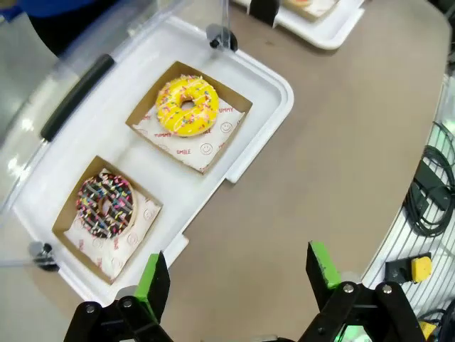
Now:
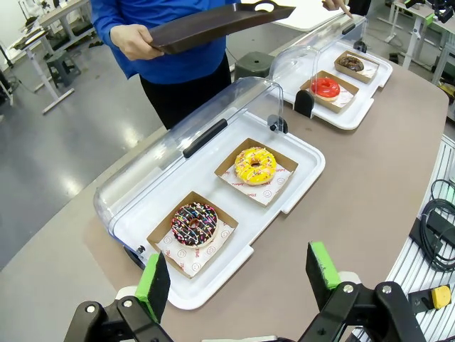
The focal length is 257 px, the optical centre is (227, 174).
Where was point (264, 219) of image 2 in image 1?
[203, 191]
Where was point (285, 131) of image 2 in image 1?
[234, 48]
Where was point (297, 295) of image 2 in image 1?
[251, 294]
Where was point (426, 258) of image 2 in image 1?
[409, 219]
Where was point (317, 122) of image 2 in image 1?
[283, 34]
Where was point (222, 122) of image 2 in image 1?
[106, 62]
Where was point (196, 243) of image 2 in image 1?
[109, 236]
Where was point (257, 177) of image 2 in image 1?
[189, 126]
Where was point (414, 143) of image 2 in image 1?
[413, 78]
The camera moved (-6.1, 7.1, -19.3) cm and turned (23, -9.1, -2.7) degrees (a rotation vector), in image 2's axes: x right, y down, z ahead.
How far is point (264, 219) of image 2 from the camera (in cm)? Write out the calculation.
Match in image 1: (203, 191)
Lens distortion: small
Corrected for the turn = (203, 191) rotated by (-23, 9.1, 2.7) degrees = (241, 303)
Disparity in y = 303 - 219 = 84 px
Pixels from centre = 303 - 174 = 129 px
Depth = (focal length * move down - pixels from centre * move ahead) / disparity = (257 * 7.1 - 129 * (-19.3)) / 84 = (1824.7 - (-2489.7)) / 84 = 4314.4 / 84 = 51.4 cm
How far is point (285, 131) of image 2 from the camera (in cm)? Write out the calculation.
Match in image 1: (234, 48)
Lens distortion: too large to triangulate
Depth by eye: about 61.1 cm
